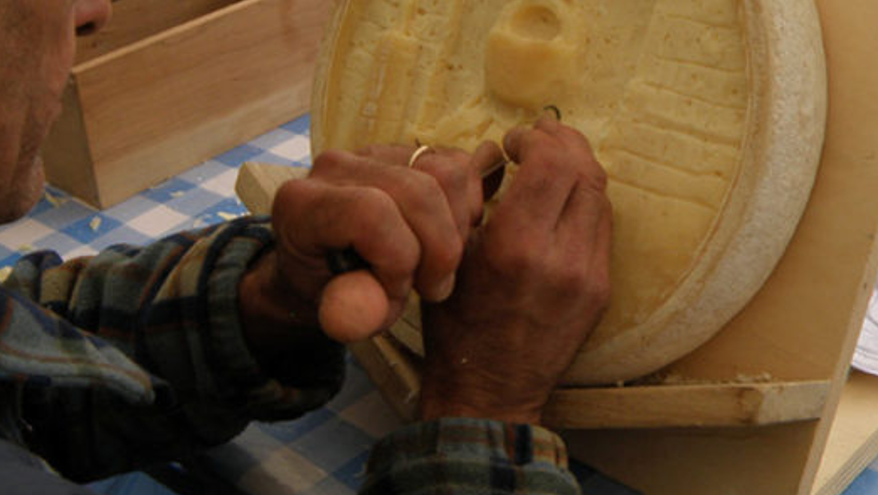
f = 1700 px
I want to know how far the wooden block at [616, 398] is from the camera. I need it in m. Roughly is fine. around 0.98 m
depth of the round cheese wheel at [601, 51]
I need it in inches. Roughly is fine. around 41 in
